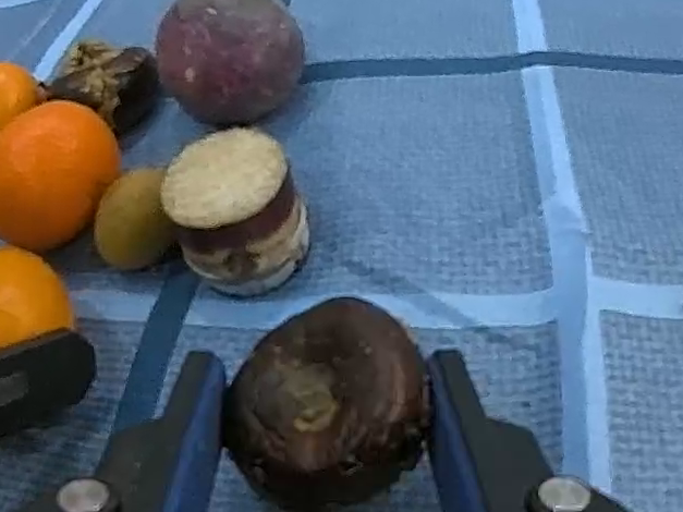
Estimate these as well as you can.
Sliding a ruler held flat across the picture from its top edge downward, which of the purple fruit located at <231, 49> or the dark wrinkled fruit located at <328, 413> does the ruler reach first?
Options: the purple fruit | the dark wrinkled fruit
the purple fruit
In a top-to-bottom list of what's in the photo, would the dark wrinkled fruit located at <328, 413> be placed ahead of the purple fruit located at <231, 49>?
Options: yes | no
no
